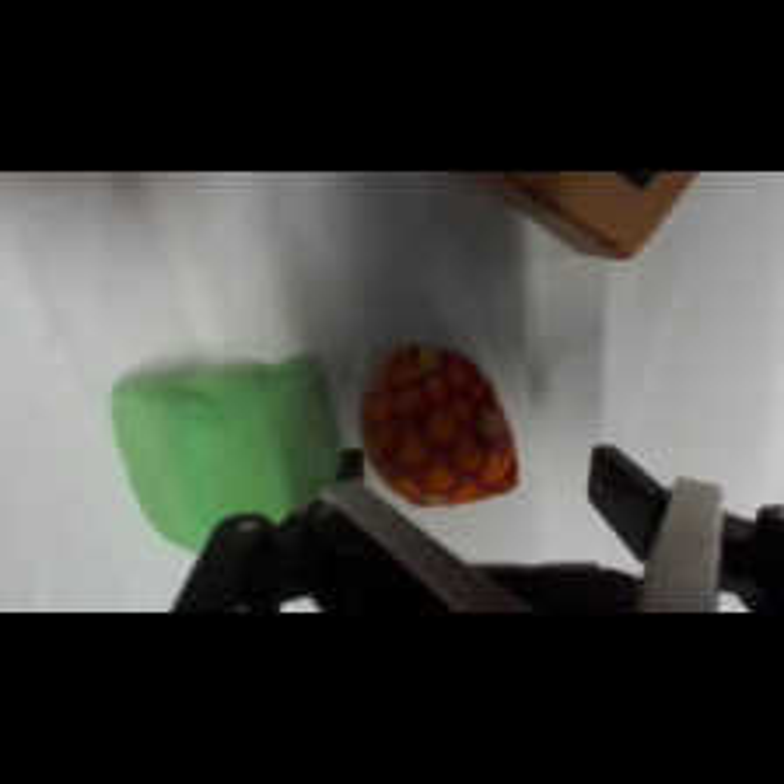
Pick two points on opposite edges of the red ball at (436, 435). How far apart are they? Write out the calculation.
Actual size ≈ 6.8 cm
Endpoints: (406, 345), (458, 501)
Apparent size = √((458 - 406)² + (501 - 345)²) = 164 px
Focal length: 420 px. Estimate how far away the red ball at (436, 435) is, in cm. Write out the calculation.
Depth = focal length × actual size / apparent size = 420 × 6.8 / 164 = 17.4 cm
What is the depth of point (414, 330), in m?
0.195
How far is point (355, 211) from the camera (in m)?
0.177
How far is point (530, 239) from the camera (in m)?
0.182
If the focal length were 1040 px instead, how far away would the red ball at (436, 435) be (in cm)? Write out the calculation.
Depth = focal length × actual size / apparent size = 1040 × 6.8 / 164 = 43.1 cm
